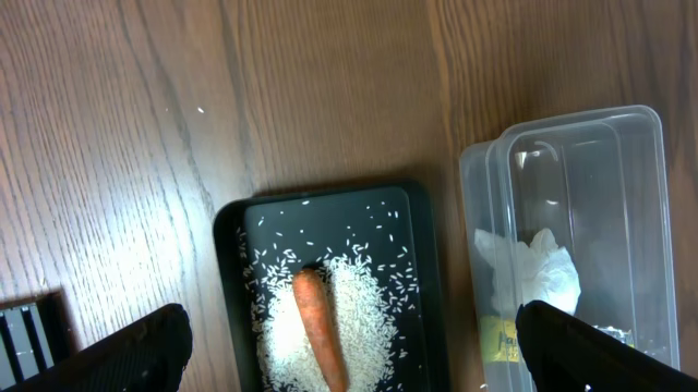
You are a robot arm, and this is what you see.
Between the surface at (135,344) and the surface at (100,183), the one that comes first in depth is the surface at (135,344).
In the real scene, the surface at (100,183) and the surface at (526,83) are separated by 0.414 metres, point to point.
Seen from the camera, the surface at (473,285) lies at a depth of 0.366 metres.
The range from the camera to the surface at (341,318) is 0.349 metres.
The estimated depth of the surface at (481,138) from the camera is 0.352 metres.
